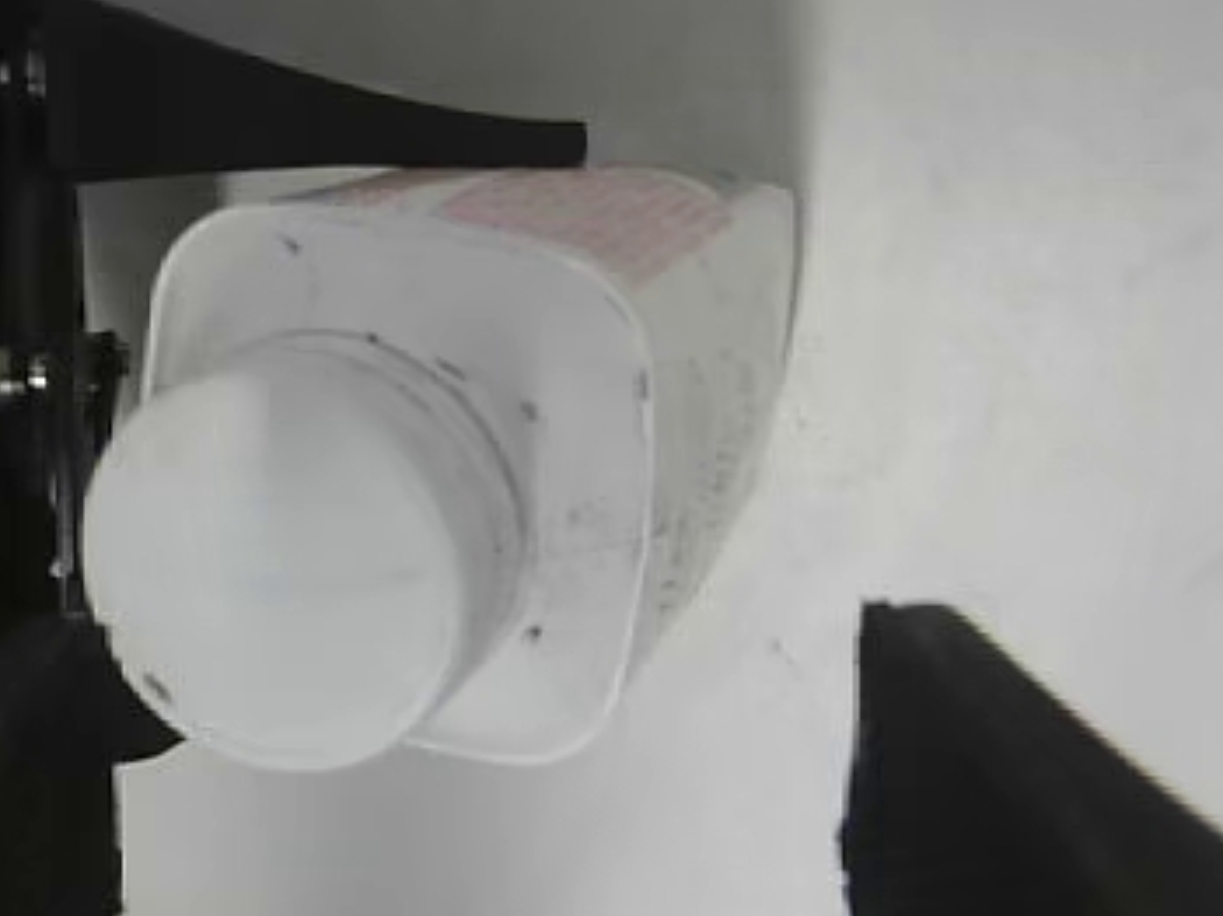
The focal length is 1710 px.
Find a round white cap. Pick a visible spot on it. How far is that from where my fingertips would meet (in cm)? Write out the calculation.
Where the fingertips would meet: pixel (483, 736), depth: about 12.1 cm
Round white cap: pixel (302, 526), depth: about 14.0 cm
Ahead = object depth - fingertip depth = 14.0 - 12.1 = 1.9 cm
Right of the fingertips: about -1.5 cm
Down from the fingertips: about -1.3 cm
Straight-line distance = sqrt(ahead^2 + right^2 + down^2) = sqrt(1.9^2 + (-1.5)^2 + (-1.3)^2) = 2.7 cm
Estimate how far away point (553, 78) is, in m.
0.254
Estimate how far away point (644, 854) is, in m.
0.297
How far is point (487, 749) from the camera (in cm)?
16.5
